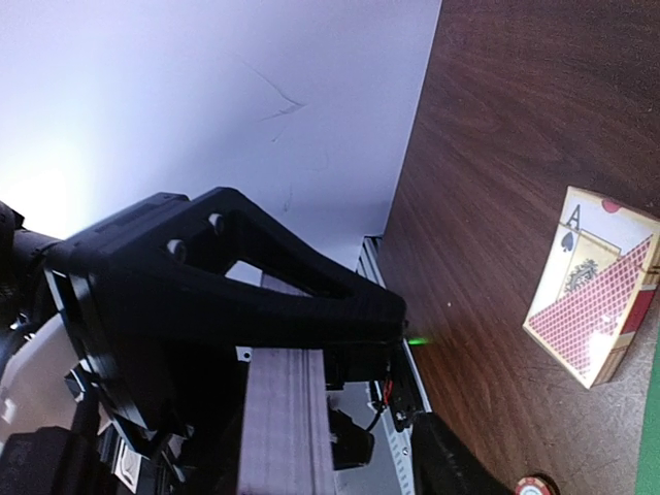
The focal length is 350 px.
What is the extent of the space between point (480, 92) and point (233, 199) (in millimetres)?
264

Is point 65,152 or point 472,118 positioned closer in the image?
point 472,118

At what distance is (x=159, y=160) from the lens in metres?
0.471

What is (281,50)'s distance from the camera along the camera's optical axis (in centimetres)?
40.0

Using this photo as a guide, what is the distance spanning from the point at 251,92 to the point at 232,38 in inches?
3.12

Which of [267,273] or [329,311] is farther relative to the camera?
[267,273]

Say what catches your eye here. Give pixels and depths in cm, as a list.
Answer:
- card deck (593,299): 14.3 cm

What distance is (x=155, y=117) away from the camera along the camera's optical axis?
1.414 feet

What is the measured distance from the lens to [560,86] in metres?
0.184

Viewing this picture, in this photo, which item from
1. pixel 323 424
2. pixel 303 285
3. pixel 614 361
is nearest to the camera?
pixel 323 424

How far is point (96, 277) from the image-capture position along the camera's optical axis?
2.82 inches

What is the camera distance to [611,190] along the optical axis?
0.151 meters

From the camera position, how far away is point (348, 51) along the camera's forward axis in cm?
40.4

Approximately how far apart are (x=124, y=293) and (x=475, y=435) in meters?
0.289

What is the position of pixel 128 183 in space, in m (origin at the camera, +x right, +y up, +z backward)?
(-0.329, 0.099, -0.485)

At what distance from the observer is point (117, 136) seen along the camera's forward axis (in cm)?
43.7

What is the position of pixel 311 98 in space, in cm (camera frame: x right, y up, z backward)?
(-3.1, 19.7, -44.3)

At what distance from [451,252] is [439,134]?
13.0 centimetres
